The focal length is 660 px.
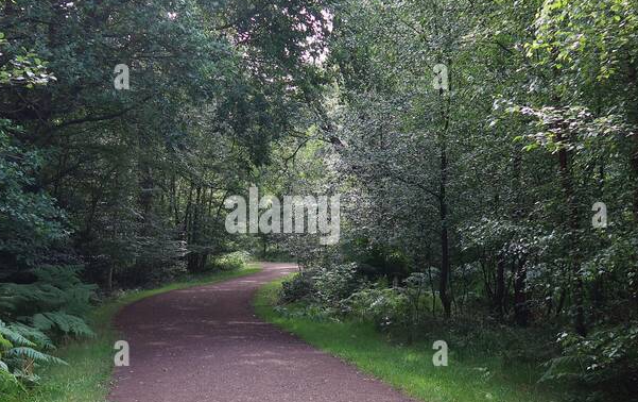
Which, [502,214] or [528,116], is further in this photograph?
[502,214]

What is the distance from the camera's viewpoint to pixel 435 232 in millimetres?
13714

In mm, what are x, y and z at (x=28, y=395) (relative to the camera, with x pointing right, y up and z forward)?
(-3341, -2221, 7159)

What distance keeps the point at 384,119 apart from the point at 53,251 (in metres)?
8.90

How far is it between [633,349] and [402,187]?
6526mm

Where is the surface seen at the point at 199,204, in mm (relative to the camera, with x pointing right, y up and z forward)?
(-7304, -288, 39408)

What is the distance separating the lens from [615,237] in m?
8.04

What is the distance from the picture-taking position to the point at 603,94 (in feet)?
27.1

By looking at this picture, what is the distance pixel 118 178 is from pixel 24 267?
6.91 m

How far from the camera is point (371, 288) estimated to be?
58.7ft

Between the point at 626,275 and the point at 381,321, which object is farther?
the point at 381,321

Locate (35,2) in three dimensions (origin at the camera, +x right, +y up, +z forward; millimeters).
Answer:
(-5543, 3825, 12907)

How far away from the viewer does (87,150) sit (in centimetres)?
1879

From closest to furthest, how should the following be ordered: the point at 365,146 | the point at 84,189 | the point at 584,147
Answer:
the point at 584,147 → the point at 365,146 → the point at 84,189

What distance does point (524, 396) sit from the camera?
9.05 m

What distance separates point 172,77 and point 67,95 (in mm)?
2256

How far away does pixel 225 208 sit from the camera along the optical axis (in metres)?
40.2

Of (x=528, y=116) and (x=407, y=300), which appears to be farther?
(x=407, y=300)

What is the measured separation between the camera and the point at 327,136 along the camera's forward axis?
17143mm

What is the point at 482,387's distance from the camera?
9.43 metres

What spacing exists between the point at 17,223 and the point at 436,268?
9.01 metres

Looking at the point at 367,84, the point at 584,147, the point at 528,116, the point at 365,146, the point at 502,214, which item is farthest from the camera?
the point at 367,84

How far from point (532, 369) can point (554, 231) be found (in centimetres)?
256
